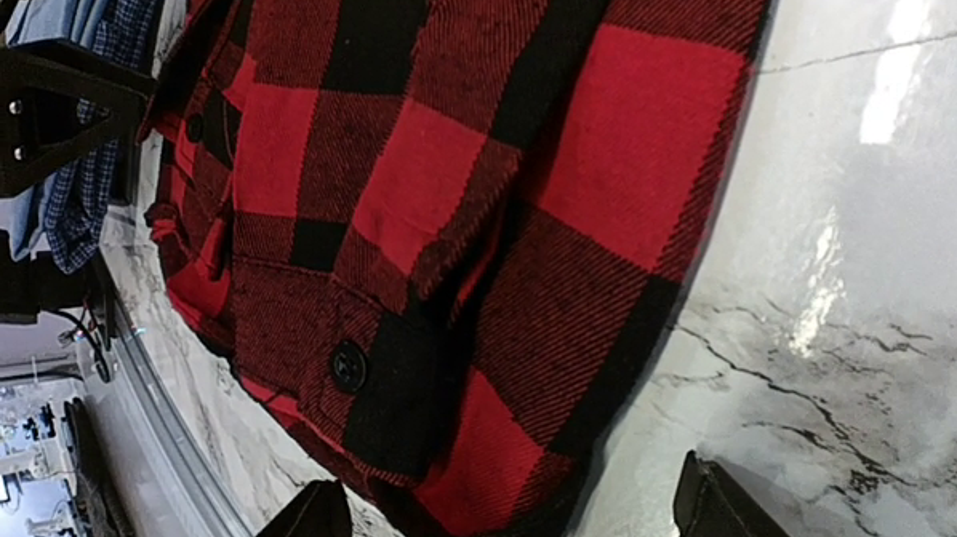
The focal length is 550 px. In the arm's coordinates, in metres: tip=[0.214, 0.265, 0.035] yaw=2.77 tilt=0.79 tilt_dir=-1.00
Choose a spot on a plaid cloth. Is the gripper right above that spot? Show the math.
Plaid cloth: pixel (445, 107)
Going straight down, the gripper lands at: (548, 483)
Gap right in the image ≈ -0.022 m
Gap up in the image ≈ 0.077 m
Image right, in the arm's axes = (cos(yaw), sin(yaw)) = (cos(2.77), sin(2.77)) = (-0.932, 0.363)
Image up, in the arm's axes = (-sin(yaw), cos(yaw)) = (-0.363, -0.932)
Move = gap right × image right + gap up × image up = -0.022 × (-0.932, 0.363) + 0.077 × (-0.363, -0.932) = (-0.007, -0.080) m
New position = tip + move = (0.214, 0.265) + (-0.007, -0.080) = (0.207, 0.185) m
Distance to move = √((-0.007)² + (-0.080)²) = 0.080 m
Lined up (within 0.02 m)? 0.080 ≥ 0.02, so no
